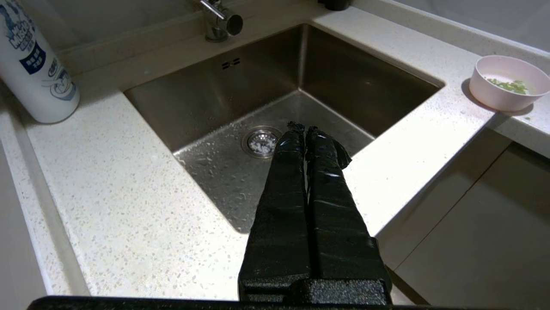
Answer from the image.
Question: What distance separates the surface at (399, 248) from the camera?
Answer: Estimated at 940 mm.

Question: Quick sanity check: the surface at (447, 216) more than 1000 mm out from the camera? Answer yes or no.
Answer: no

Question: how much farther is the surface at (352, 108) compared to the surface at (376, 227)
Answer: Looks like 417 mm.

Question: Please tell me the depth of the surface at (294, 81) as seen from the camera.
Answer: It's about 833 mm away.

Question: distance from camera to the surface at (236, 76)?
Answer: Roughly 685 mm.

